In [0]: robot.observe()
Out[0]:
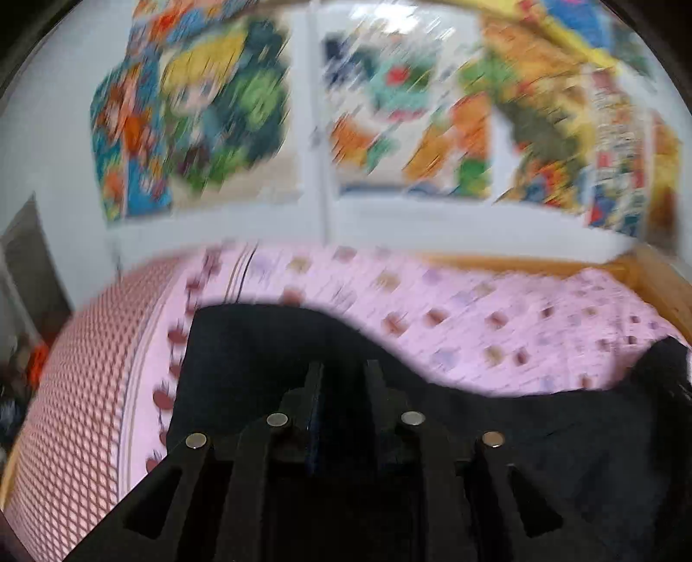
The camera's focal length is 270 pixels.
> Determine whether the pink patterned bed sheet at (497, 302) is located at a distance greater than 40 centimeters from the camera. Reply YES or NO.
NO
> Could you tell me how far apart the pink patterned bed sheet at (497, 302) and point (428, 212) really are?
They're about 21.5 centimeters apart.
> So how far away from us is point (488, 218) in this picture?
Looks like 39.9 centimeters.
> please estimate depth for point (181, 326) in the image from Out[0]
About 17.9 centimeters from the camera.
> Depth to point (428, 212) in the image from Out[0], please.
Approximately 40.7 centimeters.
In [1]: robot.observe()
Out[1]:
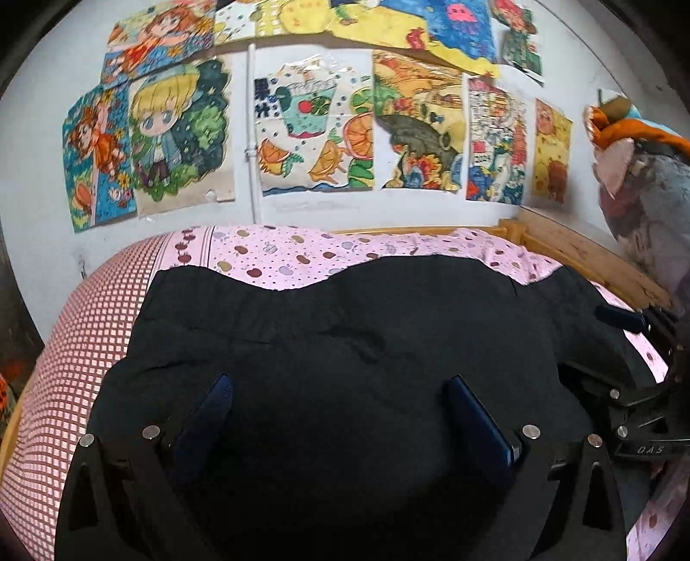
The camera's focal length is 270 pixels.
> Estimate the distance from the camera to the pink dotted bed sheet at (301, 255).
Depth: 38.2 centimeters.
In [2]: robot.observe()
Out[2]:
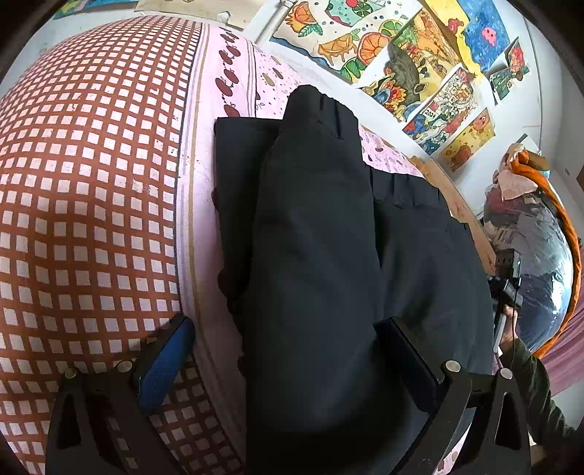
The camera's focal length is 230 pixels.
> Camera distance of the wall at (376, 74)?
Maybe 43.1 centimeters.
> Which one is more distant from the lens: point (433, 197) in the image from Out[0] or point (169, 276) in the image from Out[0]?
Point (433, 197) in the image from Out[0] is further.
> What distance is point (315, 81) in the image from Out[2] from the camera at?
Estimated at 43.4 centimeters.
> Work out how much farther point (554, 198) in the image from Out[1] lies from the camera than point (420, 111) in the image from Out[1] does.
Roughly 20.9 centimeters.
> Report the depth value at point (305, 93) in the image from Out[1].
It's 43.8 centimeters away.
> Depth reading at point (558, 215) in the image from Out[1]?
Maybe 64.5 centimeters.
